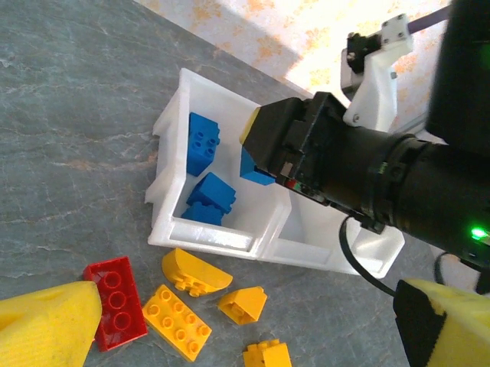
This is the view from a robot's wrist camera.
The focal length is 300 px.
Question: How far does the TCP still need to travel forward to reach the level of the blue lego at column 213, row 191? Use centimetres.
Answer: roughly 21.9 centimetres

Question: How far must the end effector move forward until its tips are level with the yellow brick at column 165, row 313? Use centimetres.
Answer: roughly 11.5 centimetres

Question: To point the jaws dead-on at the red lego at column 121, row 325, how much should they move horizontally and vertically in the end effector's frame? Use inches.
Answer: 3.7 inches left; 4.9 inches down

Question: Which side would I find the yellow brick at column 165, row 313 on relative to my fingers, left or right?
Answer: left

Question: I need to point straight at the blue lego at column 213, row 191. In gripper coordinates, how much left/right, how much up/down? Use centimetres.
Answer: 3.5 centimetres left; 7.7 centimetres down

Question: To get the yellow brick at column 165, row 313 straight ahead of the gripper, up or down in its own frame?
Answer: down

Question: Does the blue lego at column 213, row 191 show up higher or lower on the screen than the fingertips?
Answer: higher

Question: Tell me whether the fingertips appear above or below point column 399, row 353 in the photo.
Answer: above

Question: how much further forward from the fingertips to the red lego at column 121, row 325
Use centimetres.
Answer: roughly 8.7 centimetres

